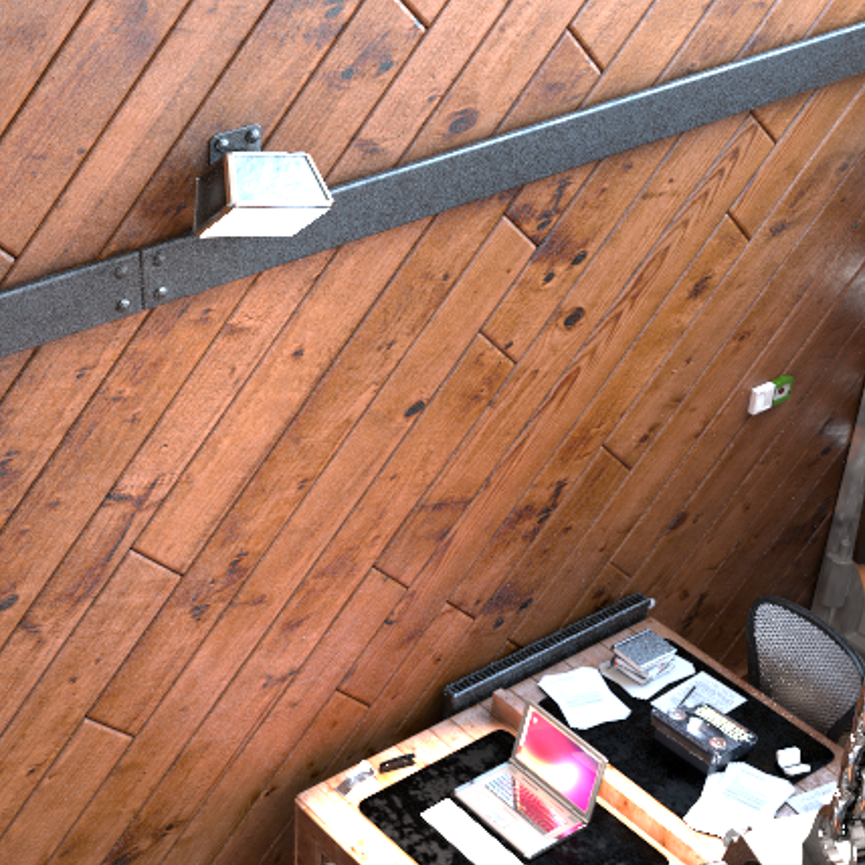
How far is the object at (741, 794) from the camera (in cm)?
615.0
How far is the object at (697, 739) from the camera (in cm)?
634.4
